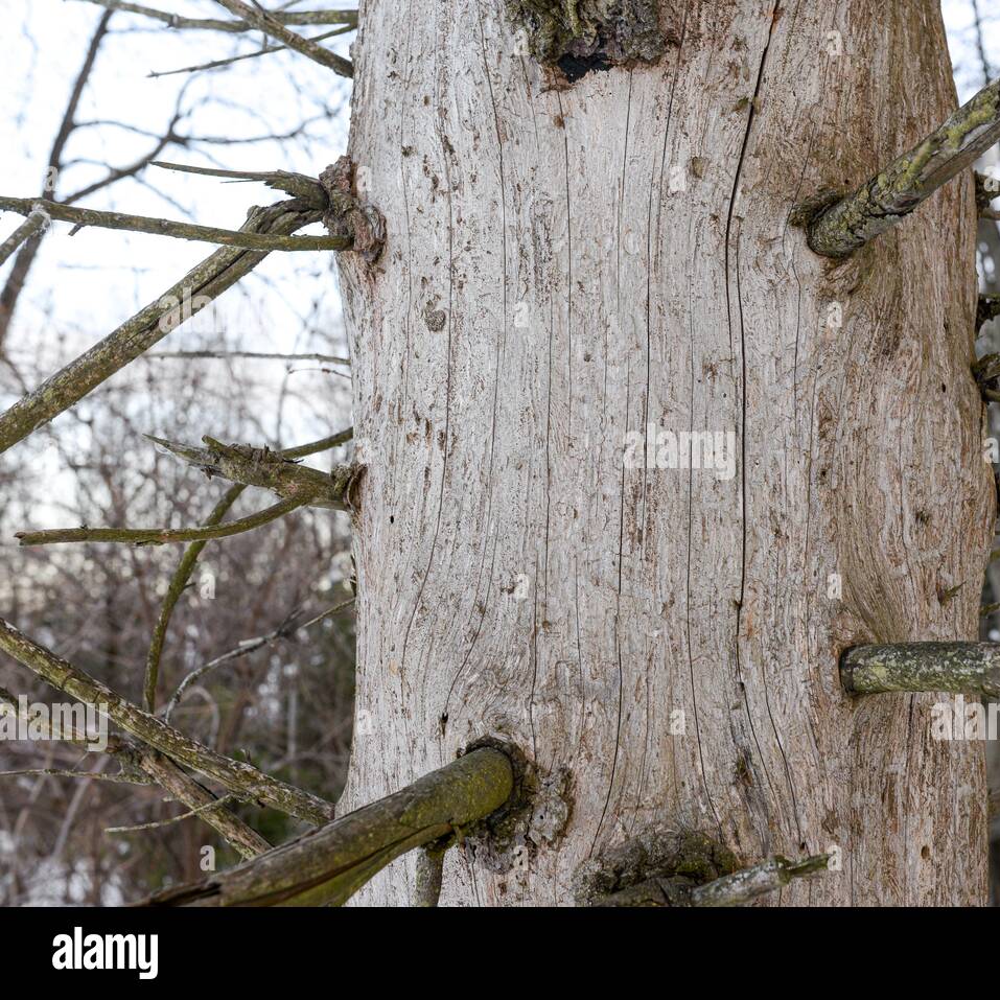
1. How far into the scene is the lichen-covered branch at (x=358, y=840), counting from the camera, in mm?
Estimated at 645 mm.
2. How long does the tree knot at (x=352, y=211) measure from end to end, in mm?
Best guess, 56 mm.
